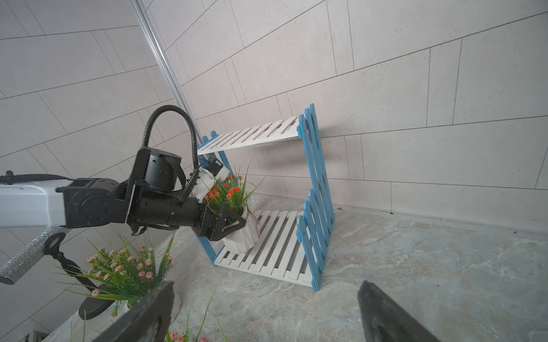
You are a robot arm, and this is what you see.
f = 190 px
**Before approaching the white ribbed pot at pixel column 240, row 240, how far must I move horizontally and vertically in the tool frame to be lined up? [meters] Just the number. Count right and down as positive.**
(-0.067, 0.255)

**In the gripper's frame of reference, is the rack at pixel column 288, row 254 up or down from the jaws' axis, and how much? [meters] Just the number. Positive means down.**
0.285

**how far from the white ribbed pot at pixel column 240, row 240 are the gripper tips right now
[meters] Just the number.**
0.406

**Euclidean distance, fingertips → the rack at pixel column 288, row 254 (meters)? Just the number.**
0.412

